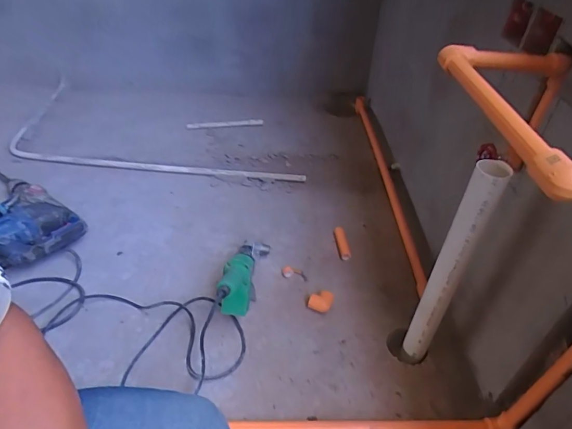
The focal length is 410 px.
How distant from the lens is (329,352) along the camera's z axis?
871 millimetres

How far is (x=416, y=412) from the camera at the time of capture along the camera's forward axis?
774 millimetres

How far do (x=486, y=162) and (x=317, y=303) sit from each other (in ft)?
1.628

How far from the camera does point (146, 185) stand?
50.52 inches

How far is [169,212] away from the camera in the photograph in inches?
47.34

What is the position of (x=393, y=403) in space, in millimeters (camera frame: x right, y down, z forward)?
(211, 370, 797)

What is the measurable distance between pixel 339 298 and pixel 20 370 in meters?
0.749

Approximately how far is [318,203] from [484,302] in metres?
0.549

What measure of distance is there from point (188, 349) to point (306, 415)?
0.912ft

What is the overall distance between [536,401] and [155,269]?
844 millimetres

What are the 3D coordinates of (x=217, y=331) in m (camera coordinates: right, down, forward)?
(-0.149, 0.256, 0.887)

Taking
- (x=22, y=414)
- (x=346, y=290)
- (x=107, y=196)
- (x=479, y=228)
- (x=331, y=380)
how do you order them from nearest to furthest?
(x=22, y=414) → (x=479, y=228) → (x=331, y=380) → (x=346, y=290) → (x=107, y=196)

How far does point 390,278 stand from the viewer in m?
1.043

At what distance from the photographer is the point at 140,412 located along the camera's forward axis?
1.400 ft

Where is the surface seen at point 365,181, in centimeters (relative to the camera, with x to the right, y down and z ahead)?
(26.3, -10.8, 134.7)

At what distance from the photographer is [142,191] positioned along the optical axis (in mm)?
1263

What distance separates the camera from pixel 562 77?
2.046ft

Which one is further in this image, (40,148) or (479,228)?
(40,148)

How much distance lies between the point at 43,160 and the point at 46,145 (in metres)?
0.162

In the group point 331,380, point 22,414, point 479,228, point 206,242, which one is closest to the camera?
point 22,414

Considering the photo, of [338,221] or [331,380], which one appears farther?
[338,221]

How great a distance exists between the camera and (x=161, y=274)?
1.022m

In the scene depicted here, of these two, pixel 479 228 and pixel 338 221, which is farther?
pixel 338 221
